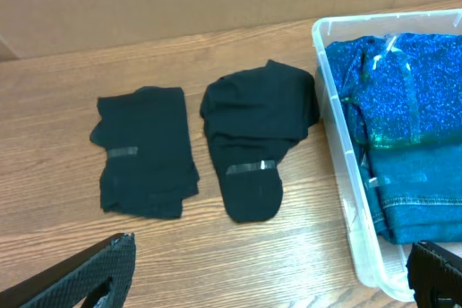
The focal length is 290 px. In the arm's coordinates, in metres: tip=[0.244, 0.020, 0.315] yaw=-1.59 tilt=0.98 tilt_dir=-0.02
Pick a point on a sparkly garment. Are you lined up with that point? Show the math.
Sparkly garment: at (407, 74)
Going straight down, the gripper lands at: (271, 298)
Gap right in the picture ≈ 0.178 m
Gap up in the picture ≈ 0.259 m
Picture right, in the arm's axes = (cos(yaw), sin(yaw)) = (cos(-1.59), sin(-1.59)) = (-0.019, -1.000)
Picture up, in the arm's axes = (-sin(yaw), cos(yaw)) = (1.000, -0.019)
Move = gap right · picture right + gap up · picture up = 0.178 · (-0.019, -1.000) + 0.259 · (1.000, -0.019) = (0.256, -0.183) m
Goal = tip + move = (0.244, 0.020) + (0.256, -0.183) = (0.500, -0.163) m
Distance to move = √(0.256² + (-0.183)²) = 0.315 m
Lined up (within 0.02 m)? 0.315 ≥ 0.02, so no
